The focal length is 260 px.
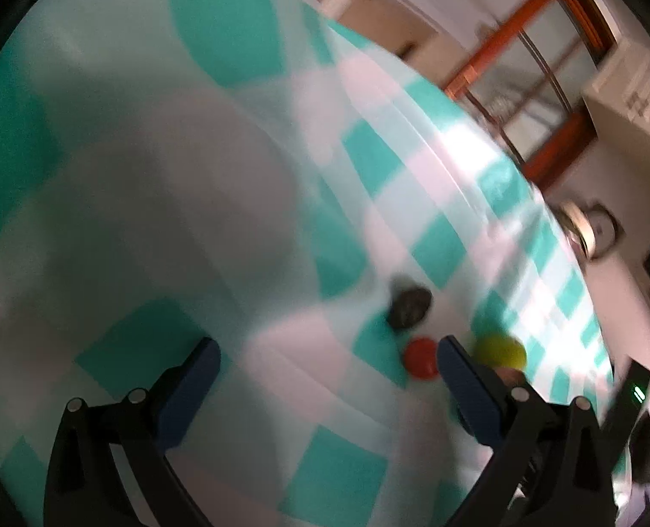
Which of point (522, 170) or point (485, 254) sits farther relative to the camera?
point (522, 170)

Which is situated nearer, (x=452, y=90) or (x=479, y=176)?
(x=479, y=176)

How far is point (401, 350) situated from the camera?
195 millimetres

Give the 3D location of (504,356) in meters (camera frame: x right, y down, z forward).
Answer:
(0.174, 0.090, 0.200)

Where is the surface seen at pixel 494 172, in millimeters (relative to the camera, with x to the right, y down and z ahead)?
(172, -93, 216)

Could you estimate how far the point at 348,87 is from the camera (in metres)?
0.192

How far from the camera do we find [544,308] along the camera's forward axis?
246 mm

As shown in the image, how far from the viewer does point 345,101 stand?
0.188 meters

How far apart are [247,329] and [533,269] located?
302mm

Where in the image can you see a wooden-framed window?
(531, 84)

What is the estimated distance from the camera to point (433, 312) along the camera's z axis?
22.9 cm

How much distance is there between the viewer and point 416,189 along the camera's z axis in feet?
0.726

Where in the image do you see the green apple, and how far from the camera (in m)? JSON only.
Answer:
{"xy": [499, 350], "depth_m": 0.207}

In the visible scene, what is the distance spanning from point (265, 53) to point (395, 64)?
0.563 feet

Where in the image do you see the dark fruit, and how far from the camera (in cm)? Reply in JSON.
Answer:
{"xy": [410, 306], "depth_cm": 19.3}

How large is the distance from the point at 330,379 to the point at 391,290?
3.64 inches

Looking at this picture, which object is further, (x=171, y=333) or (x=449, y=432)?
(x=449, y=432)

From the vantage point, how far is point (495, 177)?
0.715 ft

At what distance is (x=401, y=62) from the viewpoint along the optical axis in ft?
0.624

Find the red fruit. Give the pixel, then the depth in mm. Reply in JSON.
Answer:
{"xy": [422, 356], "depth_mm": 173}

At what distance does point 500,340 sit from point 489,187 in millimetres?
156
